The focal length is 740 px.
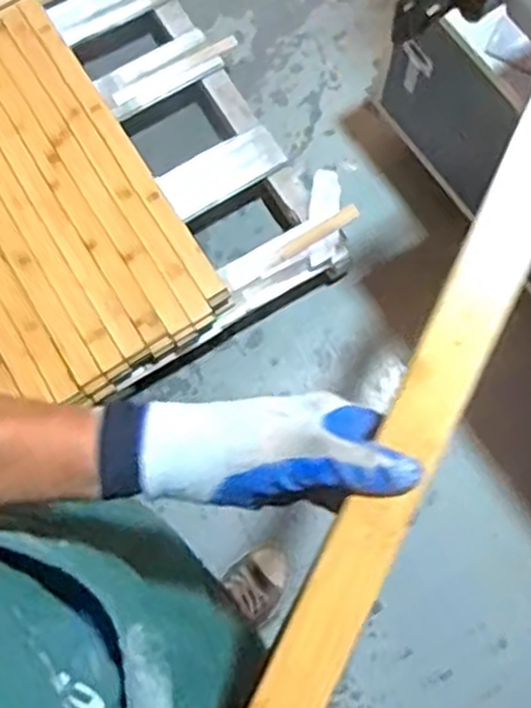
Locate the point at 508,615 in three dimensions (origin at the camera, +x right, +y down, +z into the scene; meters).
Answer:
(0.436, 0.457, 1.394)

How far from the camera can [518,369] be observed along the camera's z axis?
1628 millimetres

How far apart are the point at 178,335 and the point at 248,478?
0.88 m

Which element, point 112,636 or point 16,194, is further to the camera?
point 16,194

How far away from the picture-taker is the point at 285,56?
164.0cm

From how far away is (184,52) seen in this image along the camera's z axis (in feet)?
5.02

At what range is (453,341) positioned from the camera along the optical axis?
0.47 m

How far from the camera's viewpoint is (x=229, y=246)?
153.9 centimetres

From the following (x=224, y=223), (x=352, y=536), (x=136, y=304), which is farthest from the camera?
(x=224, y=223)

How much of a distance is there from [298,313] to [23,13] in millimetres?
856

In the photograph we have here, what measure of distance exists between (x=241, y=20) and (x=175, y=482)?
1470 mm

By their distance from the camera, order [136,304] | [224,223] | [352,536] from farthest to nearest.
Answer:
[224,223] > [136,304] > [352,536]

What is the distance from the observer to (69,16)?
1.57m

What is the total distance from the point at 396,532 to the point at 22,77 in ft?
4.12

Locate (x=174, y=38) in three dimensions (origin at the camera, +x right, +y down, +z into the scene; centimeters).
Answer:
(-20.4, -69.9, 157.6)

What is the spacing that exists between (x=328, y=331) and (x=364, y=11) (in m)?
0.77

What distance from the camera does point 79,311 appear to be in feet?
4.41

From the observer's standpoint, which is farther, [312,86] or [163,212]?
[312,86]

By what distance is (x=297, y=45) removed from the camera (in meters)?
1.64

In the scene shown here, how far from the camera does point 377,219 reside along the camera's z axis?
1.61 metres

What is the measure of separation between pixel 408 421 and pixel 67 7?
1.48 m

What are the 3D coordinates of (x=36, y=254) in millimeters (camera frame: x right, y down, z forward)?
(-413, -186, 1371)
